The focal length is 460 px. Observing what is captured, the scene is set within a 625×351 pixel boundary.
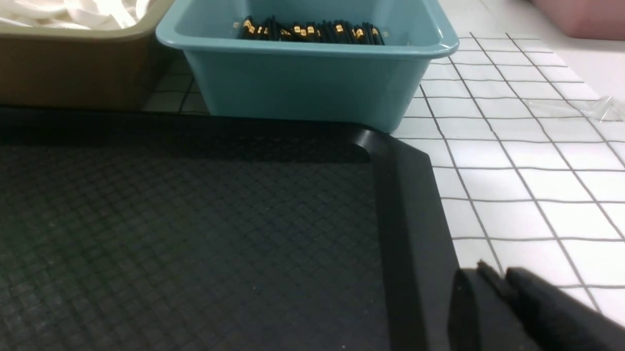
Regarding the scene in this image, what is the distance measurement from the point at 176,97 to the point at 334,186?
201mm

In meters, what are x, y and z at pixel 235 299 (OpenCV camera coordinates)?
(-0.045, 0.073, 0.273)

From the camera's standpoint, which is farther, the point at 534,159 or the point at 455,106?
the point at 455,106

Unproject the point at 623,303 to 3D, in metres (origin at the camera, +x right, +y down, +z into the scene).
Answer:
(0.194, 0.080, 0.285)

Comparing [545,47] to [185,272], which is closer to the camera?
[185,272]

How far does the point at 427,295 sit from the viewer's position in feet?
0.804

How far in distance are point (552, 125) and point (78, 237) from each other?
0.422 meters

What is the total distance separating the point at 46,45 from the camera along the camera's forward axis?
35.4 centimetres

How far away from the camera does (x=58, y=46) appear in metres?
0.354

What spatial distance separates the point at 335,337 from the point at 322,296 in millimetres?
28

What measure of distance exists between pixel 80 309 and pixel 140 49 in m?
0.213

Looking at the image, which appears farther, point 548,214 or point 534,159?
point 534,159

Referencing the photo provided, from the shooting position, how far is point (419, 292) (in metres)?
0.246

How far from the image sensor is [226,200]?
0.342 m

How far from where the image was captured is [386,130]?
424mm

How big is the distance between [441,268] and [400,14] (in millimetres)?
360

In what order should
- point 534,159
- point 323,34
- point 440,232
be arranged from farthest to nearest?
point 323,34, point 534,159, point 440,232

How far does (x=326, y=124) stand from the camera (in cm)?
40.4

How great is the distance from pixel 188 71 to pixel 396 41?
236mm

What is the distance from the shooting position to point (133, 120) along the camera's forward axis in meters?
0.405

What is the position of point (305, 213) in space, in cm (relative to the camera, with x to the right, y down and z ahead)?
(-0.5, 2.7, 33.3)

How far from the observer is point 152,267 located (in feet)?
0.954

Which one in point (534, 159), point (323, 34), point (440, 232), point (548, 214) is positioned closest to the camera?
point (440, 232)
